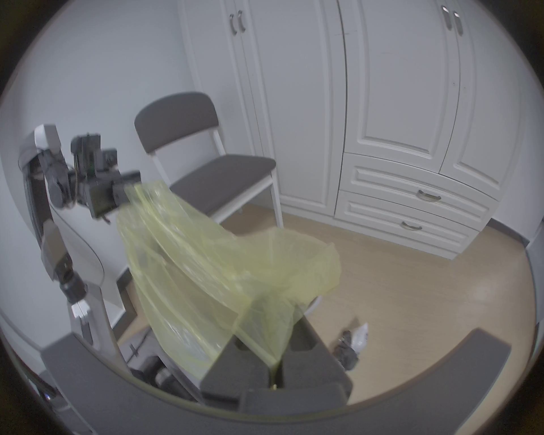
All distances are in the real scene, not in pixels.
how far apart the spot at pixel <348, 120> and the spot at pixel <195, 99> -> 67.4 cm
So how far away from us is the spot at pixel <348, 120> in this picture? -> 43.9 cm
Please report the distance between the lens and the spot at pixel <330, 185>. -> 66.6 cm
Is the spot at pixel <312, 152> farther from the camera than the spot at pixel <362, 136>, or is it the other way around? -> The spot at pixel <312, 152>
What's the camera depth reading for the spot at pixel <356, 301>? -> 51.7 cm
